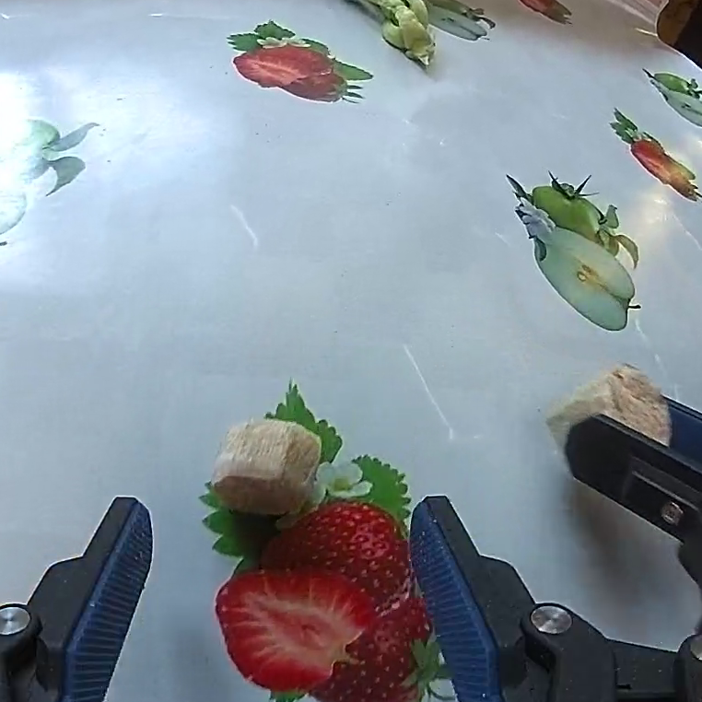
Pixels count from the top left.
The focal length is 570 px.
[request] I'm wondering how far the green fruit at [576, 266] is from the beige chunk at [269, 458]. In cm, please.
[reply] That's roughly 17.9 centimetres.
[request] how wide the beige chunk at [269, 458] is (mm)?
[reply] Probably around 24 millimetres.
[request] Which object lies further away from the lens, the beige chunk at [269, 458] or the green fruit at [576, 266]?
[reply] I'd go with the green fruit.
